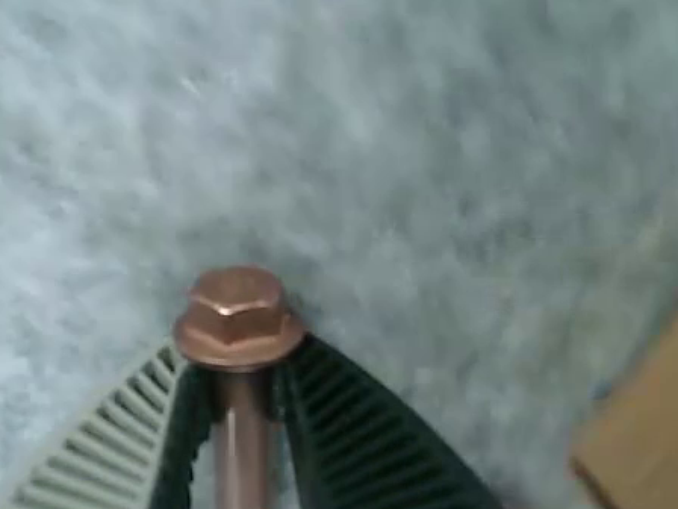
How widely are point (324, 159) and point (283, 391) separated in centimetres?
3.8

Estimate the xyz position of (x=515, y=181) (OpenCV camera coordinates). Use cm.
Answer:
(2.9, -1.2, 11.7)

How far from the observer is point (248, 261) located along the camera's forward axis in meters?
0.11

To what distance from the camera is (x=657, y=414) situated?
123mm

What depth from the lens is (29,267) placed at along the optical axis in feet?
0.35

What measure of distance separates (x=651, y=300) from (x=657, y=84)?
1.50 inches

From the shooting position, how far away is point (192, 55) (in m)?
0.10

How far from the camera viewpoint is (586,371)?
0.13 m

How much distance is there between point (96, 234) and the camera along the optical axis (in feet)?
0.35

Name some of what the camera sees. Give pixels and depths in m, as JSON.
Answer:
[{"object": "bolt", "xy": [239, 318], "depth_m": 0.104}]

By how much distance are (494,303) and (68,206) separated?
74mm

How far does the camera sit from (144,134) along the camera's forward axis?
10.4 cm

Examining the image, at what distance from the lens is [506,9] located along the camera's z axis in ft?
0.35

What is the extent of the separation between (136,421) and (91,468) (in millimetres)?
11

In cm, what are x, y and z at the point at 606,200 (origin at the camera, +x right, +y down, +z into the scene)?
(4.5, -0.9, 12.1)
